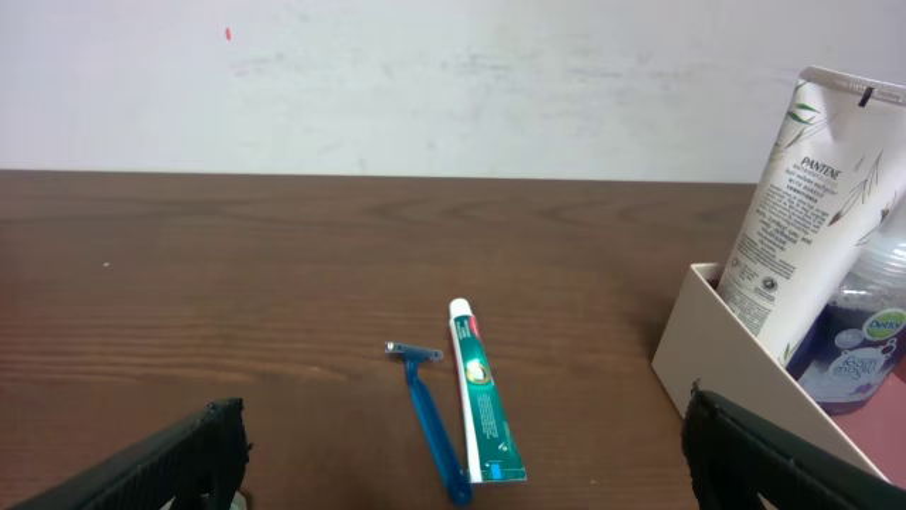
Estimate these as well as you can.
What vertical offset, in the gripper frame, lies between the teal Colgate toothpaste tube and the gripper's approach axis?
Answer: 14.7 centimeters down
Which one's nearer to the gripper jaws — the blue razor or the bottle?
Answer: the blue razor
From the jaws, how far left or right is the teal Colgate toothpaste tube?
Answer: 2.3 centimeters to the right
